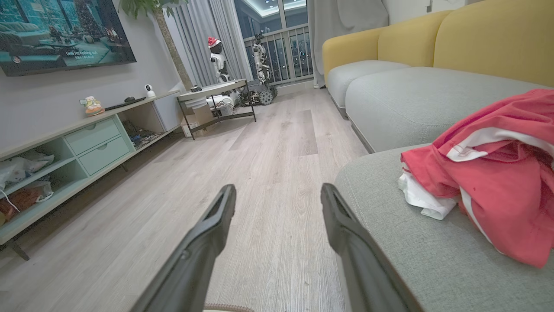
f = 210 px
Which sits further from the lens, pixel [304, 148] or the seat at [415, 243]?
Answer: Pixel [304, 148].
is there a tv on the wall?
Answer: yes, there's one on the left wall.
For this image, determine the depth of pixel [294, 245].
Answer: Roughly 77.2 centimeters.
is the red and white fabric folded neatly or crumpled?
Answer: it's crumpled in a heap.
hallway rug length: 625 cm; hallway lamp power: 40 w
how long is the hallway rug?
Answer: 625 cm
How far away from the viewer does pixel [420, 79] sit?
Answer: Roughly 107.6 centimeters.
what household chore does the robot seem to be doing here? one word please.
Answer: tidying
